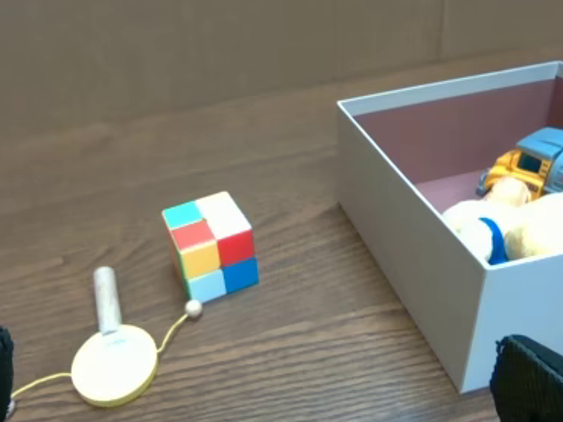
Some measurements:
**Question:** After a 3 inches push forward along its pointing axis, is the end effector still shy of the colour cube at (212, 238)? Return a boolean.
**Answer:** True

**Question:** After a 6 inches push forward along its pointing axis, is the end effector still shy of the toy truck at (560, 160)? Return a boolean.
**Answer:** True

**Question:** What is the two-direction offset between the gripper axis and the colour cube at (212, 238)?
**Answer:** You'd move 2.7 centimeters left and 10.1 centimeters down.

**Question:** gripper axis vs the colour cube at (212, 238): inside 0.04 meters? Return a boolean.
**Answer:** False

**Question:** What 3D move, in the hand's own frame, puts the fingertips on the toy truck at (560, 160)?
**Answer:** It's 20.1 centimeters right, 6.0 centimeters down and 22.5 centimeters forward.

